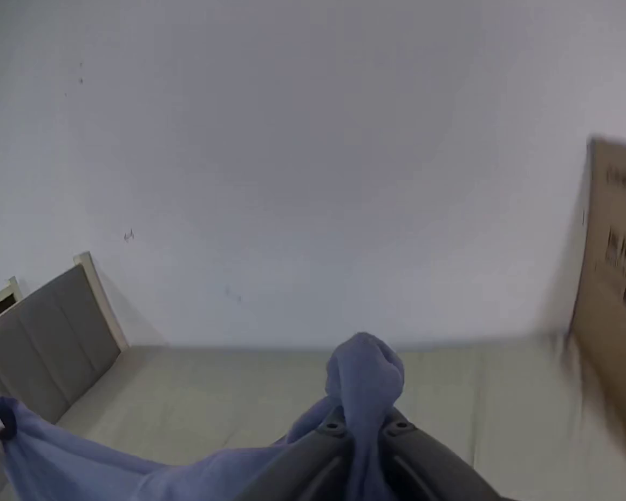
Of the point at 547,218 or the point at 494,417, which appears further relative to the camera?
the point at 547,218

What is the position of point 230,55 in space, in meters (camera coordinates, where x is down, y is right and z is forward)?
(-0.466, -0.212, 0.638)

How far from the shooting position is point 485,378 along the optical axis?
22.32 inches

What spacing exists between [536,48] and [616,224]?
420 millimetres

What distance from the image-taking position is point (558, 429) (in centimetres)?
37.4

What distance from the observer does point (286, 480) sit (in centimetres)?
6.3

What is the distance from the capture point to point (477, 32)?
485 millimetres

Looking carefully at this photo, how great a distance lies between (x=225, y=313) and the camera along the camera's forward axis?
0.886 metres

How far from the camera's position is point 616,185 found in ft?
1.323

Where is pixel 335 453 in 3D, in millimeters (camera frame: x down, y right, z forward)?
(58, 5, 75)

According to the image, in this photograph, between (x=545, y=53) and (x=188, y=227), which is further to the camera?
(x=188, y=227)

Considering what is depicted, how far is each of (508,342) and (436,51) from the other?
2.367 ft

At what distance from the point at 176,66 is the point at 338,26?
1.375 feet

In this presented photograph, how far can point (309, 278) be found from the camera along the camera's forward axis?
0.777 m

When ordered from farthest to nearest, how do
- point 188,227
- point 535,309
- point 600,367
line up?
point 188,227 > point 535,309 > point 600,367

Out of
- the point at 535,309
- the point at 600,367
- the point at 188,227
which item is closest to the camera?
the point at 600,367

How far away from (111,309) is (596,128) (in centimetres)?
159.2

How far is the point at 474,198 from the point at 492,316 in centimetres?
31.3

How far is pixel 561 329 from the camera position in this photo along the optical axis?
632 mm

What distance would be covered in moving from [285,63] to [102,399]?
1.069m

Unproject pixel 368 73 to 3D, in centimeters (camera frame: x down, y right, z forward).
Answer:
(-38.1, 10.4, 58.3)

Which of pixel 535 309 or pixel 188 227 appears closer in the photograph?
pixel 535 309

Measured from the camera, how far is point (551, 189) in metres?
0.547
